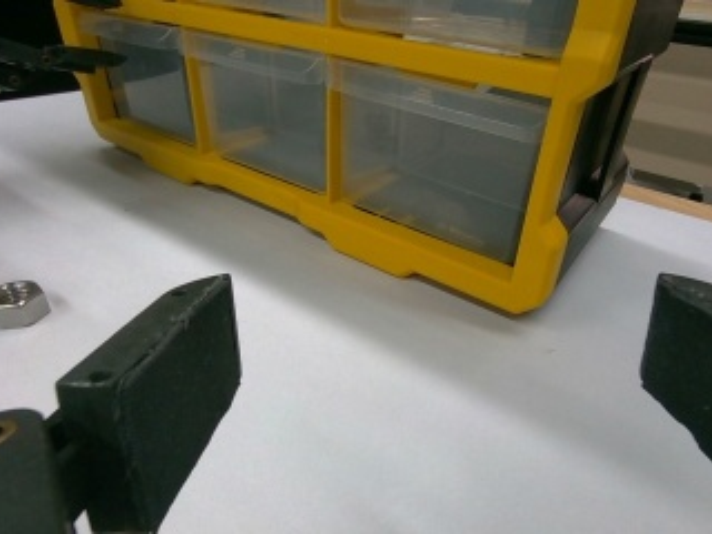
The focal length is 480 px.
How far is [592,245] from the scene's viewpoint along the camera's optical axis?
30.7cm

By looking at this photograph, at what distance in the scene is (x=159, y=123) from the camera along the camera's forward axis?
0.382m

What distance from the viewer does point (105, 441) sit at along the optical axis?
0.064 metres

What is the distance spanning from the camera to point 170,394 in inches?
2.92

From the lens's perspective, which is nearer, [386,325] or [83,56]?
[386,325]

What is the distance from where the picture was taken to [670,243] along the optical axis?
1.021 ft

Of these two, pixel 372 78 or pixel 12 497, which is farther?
pixel 372 78

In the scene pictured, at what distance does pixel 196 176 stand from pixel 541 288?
25.3 cm

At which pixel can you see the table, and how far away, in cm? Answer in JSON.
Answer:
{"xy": [374, 368], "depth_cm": 21.0}

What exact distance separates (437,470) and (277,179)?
21.6cm

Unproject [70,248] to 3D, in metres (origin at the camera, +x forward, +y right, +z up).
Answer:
(0.289, -0.162, 0.011)

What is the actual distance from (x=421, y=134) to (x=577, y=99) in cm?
8.3

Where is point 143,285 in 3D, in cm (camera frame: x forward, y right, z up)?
(26.0, -10.9, -1.0)

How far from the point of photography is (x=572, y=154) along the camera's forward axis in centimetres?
19.8

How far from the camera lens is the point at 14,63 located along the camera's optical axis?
0.300 metres

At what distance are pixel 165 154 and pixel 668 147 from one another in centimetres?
129.7

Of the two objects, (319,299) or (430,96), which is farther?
(319,299)

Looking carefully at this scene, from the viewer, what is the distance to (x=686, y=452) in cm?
17.2
